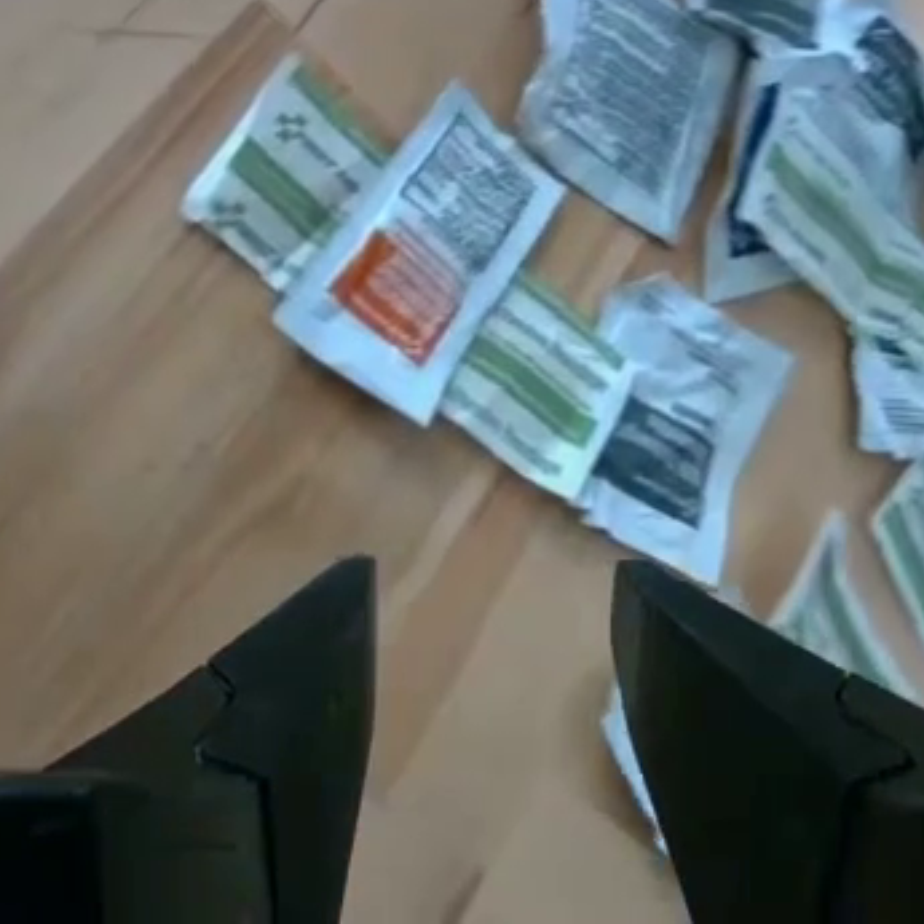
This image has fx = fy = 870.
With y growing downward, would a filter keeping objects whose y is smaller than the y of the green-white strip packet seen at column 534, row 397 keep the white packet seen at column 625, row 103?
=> Yes.
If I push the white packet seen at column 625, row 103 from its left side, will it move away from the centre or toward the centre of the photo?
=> Away from the centre.
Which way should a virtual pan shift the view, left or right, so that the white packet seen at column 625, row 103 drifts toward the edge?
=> Left.
